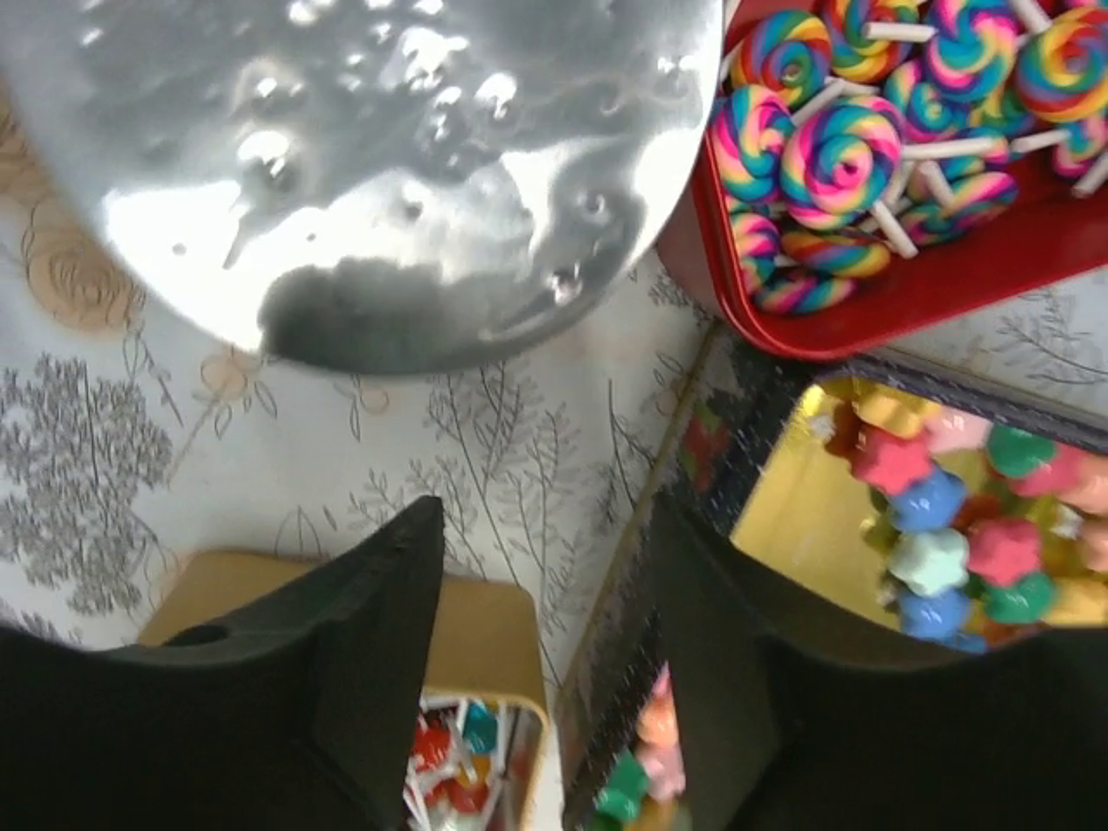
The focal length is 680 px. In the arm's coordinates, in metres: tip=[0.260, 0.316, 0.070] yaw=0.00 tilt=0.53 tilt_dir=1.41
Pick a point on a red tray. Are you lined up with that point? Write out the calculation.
Red tray: at (1048, 238)
Going straight down, the gripper lands at: (533, 420)
Offset right in the image ≈ 0.120 m
Offset up in the image ≈ 0.056 m
Image right, in the arm's axes = (cos(yaw), sin(yaw)) = (cos(0.00), sin(0.00)) = (1.000, 0.000)
Image up, in the arm's axes = (-sin(yaw), cos(yaw)) = (0.000, 1.000)
Move = offset right * image right + offset up * image up = 0.120 * (1.000, 0.000) + 0.056 * (0.000, 1.000) = (0.120, 0.056) m
Goal = tip + move = (0.260, 0.316) + (0.120, 0.056) = (0.380, 0.372) m
Distance to move = sqrt(0.120^2 + 0.056^2) = 0.132 m
Lined up (within 0.02 m)? 0.132 >= 0.02, so no
